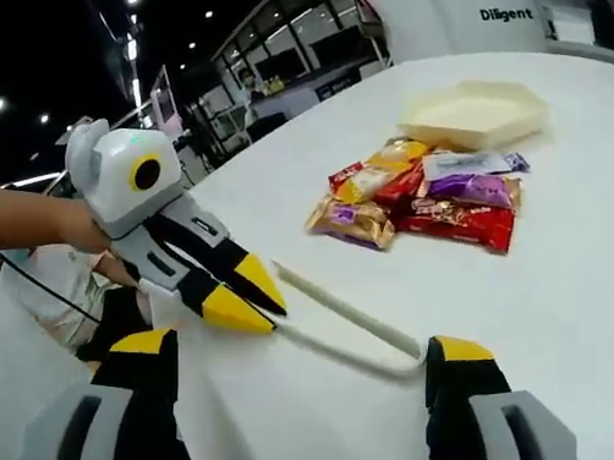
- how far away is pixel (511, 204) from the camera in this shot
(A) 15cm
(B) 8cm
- (A)
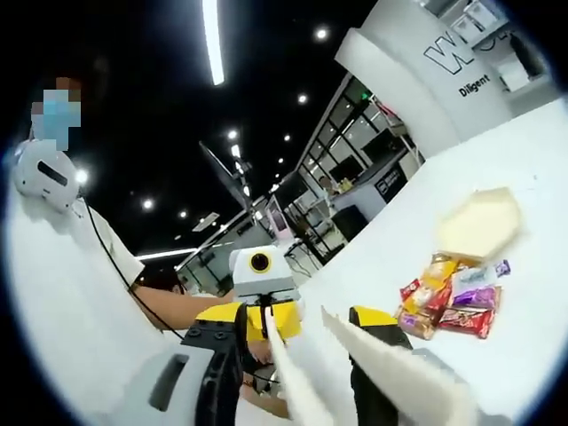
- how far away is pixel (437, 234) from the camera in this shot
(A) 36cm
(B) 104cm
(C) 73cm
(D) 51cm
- (A)
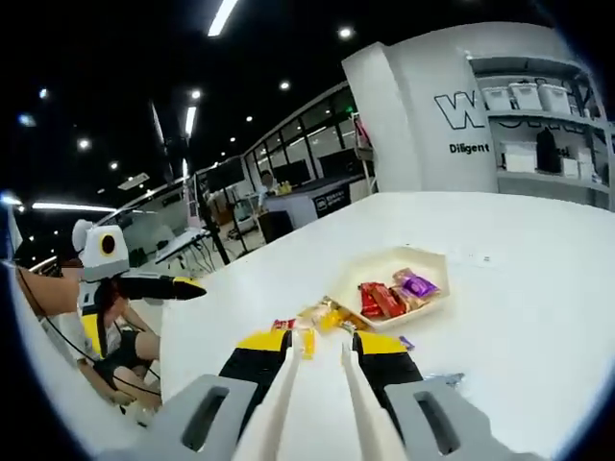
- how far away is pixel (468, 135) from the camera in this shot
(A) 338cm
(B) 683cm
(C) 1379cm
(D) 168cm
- (D)
